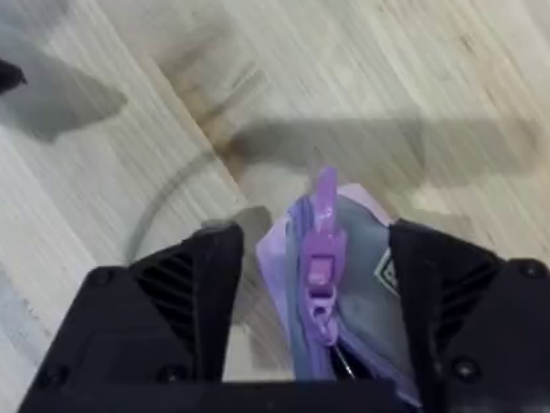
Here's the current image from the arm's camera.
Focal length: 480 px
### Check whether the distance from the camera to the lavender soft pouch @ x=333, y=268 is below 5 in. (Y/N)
N

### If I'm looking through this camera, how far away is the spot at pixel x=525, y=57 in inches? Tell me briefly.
It's about 9.9 in away.

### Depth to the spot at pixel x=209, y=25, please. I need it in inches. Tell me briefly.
10.3 in, roughly.

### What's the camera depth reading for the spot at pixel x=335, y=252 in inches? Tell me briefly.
Approximately 7.8 in.

